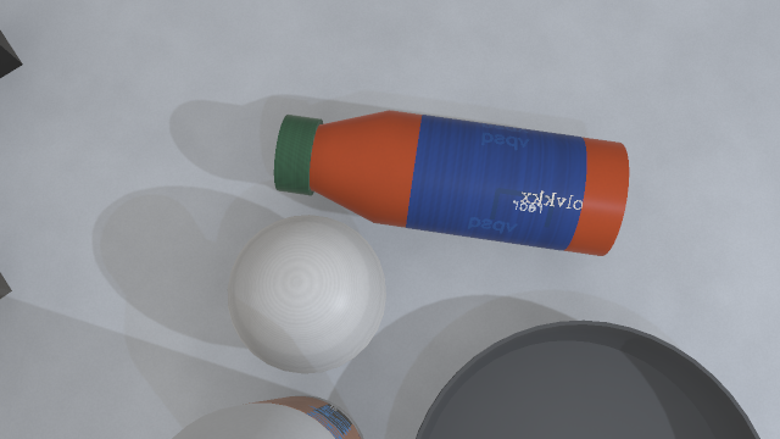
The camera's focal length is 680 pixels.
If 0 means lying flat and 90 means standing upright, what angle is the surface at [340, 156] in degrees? 23
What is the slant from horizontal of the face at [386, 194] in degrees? 44
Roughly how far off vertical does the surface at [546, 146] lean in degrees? 62
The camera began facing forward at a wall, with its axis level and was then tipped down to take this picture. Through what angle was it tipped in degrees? 77
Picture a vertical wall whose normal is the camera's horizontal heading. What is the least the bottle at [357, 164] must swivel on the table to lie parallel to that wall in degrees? 9
